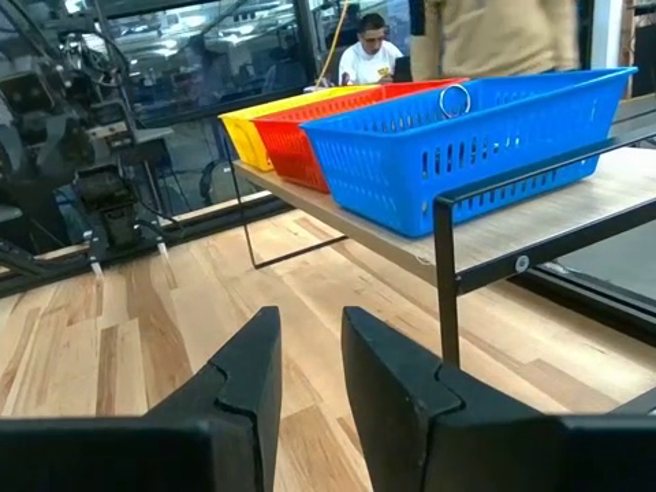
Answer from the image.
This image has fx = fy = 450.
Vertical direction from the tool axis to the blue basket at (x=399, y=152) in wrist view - Up
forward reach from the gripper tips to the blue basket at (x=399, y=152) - 0.103 m
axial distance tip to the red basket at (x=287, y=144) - 0.263 m
